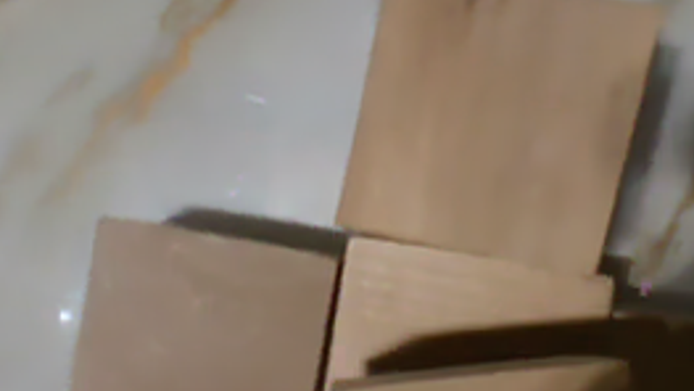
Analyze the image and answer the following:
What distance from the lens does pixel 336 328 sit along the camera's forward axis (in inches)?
10.67

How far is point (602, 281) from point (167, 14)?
14.6 cm

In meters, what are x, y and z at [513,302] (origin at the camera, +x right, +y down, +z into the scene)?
(0.037, 0.024, 0.268)

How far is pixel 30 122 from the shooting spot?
1.111 ft

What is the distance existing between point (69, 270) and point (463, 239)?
15.4 centimetres

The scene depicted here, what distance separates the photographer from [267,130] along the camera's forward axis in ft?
1.092

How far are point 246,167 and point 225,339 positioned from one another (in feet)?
0.244

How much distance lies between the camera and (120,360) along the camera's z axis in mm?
272

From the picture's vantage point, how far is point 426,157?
0.725 ft

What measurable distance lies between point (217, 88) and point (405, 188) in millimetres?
126

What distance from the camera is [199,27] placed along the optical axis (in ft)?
1.100

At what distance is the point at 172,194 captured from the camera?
33.5 cm

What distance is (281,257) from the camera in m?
0.271

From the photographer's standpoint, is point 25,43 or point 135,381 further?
point 25,43

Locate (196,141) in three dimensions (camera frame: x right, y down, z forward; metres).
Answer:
(-0.042, -0.015, 0.335)

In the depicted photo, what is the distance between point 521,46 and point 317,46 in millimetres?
120

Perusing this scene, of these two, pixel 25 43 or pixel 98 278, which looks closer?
pixel 98 278

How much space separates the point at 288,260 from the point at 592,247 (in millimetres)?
78

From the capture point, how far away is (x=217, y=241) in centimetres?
27.2

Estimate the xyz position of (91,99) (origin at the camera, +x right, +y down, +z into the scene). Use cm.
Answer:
(-7.3, -2.7, 33.7)
